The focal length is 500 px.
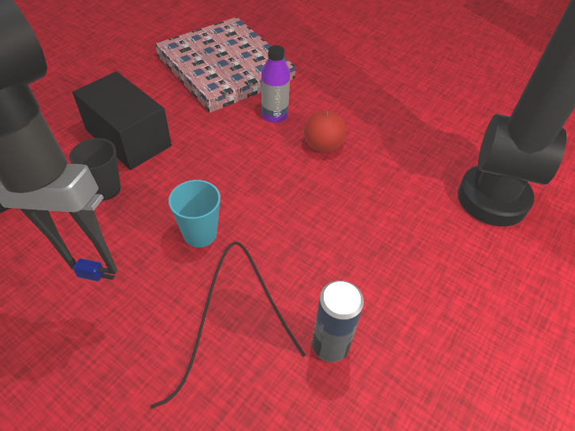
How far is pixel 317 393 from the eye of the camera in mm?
662

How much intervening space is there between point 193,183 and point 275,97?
27.8 cm

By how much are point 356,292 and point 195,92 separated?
24.03 inches

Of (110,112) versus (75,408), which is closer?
(75,408)

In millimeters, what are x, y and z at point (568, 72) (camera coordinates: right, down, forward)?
(354, -181, 630)

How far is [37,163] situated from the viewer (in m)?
0.501

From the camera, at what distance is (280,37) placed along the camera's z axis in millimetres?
1195

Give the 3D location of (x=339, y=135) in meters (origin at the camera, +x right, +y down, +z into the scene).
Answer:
(0.094, -0.145, 0.905)

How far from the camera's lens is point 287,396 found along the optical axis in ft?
2.159

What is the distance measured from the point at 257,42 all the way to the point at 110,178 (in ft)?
1.632

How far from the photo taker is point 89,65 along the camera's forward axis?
3.604 feet

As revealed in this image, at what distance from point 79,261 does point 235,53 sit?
24.85 inches

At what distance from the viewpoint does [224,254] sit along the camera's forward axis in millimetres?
790

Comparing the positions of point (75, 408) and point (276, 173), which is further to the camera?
point (276, 173)

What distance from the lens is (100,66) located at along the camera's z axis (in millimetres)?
1096

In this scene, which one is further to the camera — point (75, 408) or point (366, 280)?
point (366, 280)

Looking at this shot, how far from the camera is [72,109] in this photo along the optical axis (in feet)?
3.289
